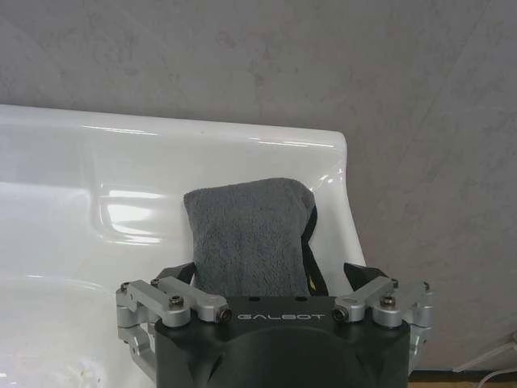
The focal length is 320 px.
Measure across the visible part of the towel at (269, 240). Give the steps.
Real size: about 9.2 cm
Edges: (193, 251), (312, 235)
Size in pixels = sqrt((312 - 193)^2 + (251 - 235)^2) = 120 px
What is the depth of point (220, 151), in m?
0.267
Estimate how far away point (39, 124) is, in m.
0.251
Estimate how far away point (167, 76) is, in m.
0.246
